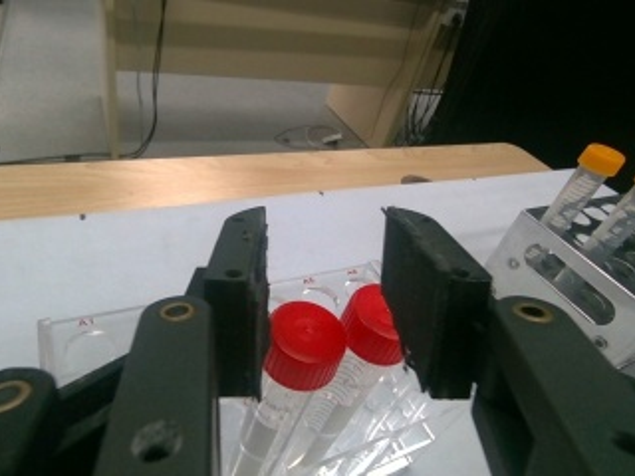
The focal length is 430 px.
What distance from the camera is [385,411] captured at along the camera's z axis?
16.3 centimetres

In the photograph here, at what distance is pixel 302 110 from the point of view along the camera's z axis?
7.473 ft

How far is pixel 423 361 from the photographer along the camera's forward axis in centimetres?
8.4

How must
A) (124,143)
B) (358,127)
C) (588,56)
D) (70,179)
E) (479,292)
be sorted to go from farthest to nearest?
(358,127)
(124,143)
(588,56)
(70,179)
(479,292)

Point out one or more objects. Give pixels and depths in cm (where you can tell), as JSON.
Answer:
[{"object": "metal rack", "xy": [616, 288], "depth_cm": 26.4}, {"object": "clear plastic rack", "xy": [88, 330]}]

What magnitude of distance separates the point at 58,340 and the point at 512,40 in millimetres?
1506

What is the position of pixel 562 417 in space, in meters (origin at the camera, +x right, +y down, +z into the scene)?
(0.028, 0.021, 0.052)

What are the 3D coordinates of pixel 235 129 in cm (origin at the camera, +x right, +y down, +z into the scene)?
(-37.5, -48.9, 192.7)

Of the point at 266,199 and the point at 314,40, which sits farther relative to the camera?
the point at 314,40

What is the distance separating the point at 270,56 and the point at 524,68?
80.3 centimetres

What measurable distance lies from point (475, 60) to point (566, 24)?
25.7 cm

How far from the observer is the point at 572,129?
1203 mm

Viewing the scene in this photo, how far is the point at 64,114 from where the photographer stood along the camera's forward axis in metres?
1.681

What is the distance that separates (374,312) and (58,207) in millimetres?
305

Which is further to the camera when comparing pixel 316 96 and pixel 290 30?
pixel 316 96

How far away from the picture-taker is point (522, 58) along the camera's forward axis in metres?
1.310

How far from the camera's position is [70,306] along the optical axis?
237mm

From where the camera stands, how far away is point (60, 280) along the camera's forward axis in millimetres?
249
